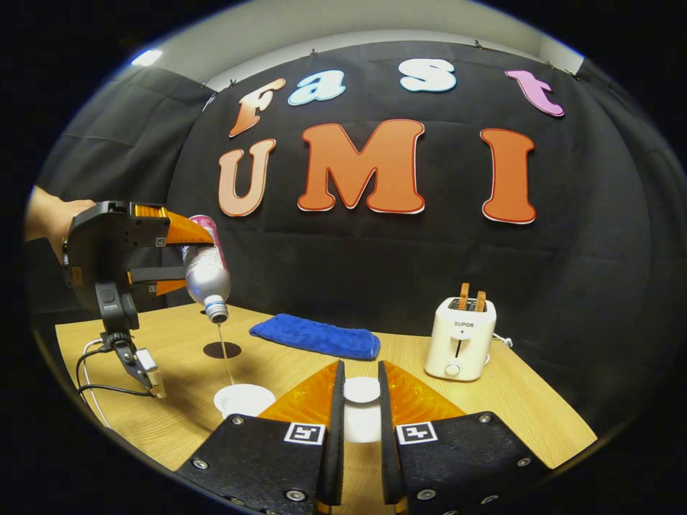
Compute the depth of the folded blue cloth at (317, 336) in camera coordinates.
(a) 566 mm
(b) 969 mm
a
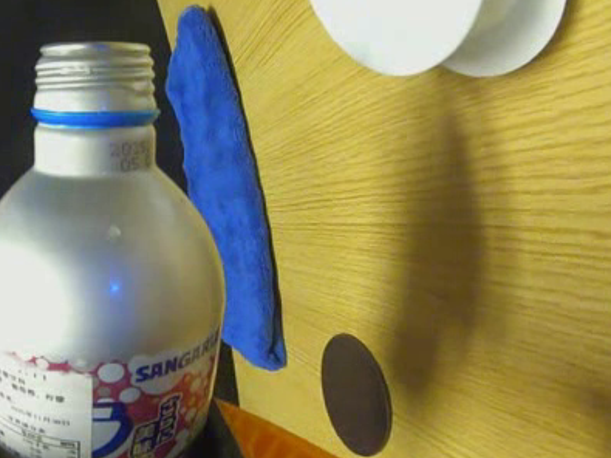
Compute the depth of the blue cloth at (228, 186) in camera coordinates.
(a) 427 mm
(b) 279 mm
a
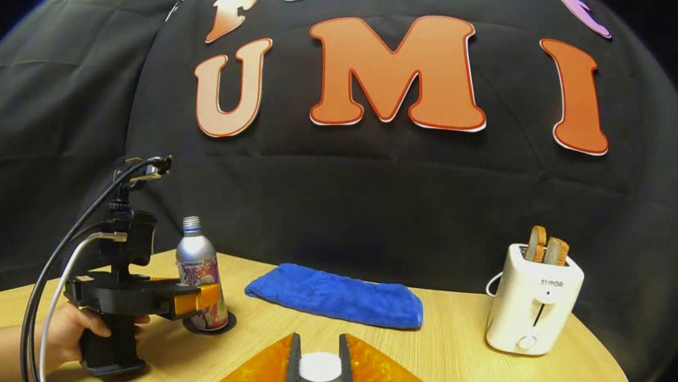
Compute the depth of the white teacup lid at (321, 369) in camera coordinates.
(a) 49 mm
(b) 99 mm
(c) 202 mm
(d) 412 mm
b
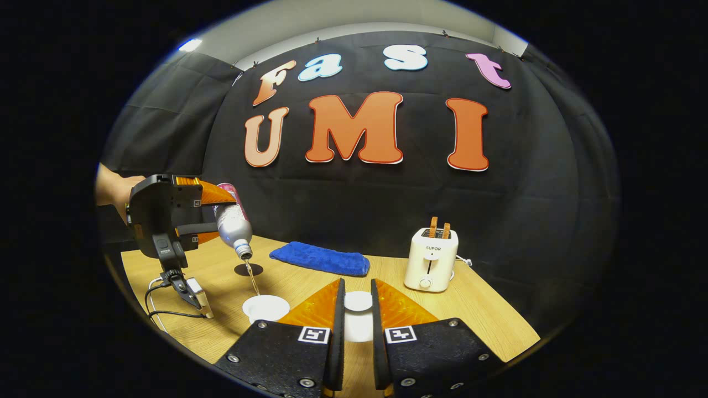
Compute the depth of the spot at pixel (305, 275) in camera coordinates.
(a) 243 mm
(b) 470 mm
b
